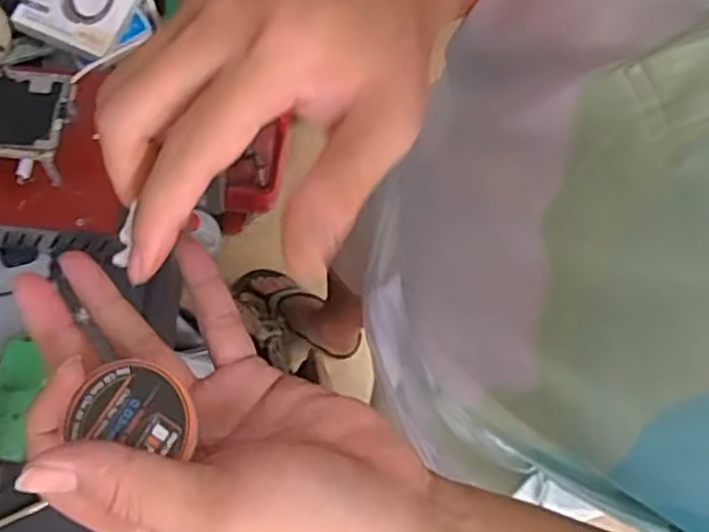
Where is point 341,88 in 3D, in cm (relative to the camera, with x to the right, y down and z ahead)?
(-0.5, -6.3, 24.1)

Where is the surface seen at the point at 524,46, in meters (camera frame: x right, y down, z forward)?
(0.072, -0.096, 0.307)

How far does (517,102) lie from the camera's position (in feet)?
1.05

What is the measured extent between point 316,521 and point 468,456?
0.35 meters

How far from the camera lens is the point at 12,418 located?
56.1 centimetres

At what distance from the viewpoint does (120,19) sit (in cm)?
67.0

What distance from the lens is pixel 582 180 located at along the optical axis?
10.88 inches

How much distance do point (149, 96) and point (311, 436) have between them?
0.465 feet

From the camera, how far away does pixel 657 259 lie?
242 mm

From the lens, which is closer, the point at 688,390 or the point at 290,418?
the point at 688,390

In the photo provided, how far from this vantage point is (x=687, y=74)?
223 millimetres

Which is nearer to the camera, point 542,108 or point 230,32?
point 230,32

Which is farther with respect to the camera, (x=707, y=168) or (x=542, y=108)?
(x=542, y=108)

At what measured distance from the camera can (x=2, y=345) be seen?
23.59 inches

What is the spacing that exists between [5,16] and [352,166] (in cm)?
58.1

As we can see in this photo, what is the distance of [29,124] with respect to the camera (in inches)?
21.06

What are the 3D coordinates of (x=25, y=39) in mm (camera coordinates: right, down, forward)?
(-345, -237, 673)

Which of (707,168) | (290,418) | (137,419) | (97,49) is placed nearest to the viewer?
(707,168)

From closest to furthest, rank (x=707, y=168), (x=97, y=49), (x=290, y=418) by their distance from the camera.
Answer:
(x=707, y=168) → (x=290, y=418) → (x=97, y=49)

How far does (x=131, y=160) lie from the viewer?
0.812 feet

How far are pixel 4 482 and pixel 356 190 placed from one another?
1.549ft

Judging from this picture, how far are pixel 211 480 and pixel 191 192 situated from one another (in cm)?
9.6
